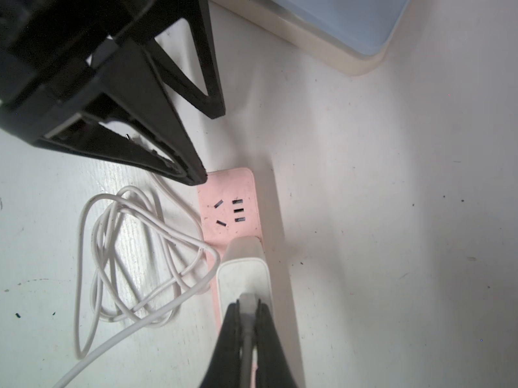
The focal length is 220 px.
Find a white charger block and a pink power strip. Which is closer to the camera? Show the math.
White charger block: pixel (243, 274), depth ≈ 9.6 cm
Pink power strip: pixel (228, 196), depth ≈ 15.5 cm
Comparison: 9.6 < 15.5
Answer: white charger block
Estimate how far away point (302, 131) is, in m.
0.18
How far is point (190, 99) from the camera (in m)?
0.15
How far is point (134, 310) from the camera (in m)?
0.18
